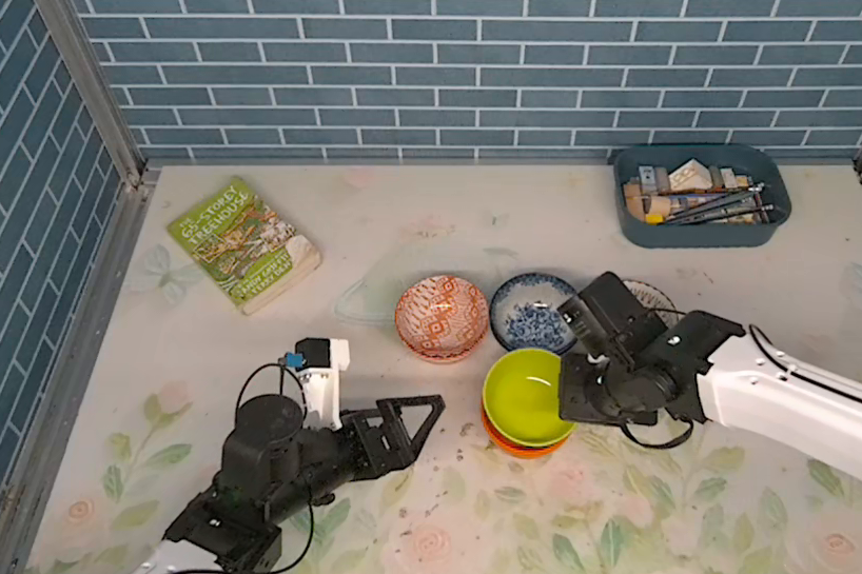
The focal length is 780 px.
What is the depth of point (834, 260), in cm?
112.3
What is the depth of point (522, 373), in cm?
90.1
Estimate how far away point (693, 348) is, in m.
0.619
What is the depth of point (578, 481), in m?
0.908
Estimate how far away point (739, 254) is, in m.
1.133
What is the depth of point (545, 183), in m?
1.215
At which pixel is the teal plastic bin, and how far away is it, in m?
(665, 196), 1.148 m
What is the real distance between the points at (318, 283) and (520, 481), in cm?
39.2
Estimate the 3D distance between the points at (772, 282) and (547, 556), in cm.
50.9
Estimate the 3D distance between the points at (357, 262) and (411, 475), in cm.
32.4
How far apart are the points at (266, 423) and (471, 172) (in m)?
0.656
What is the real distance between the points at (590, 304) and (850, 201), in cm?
73.5
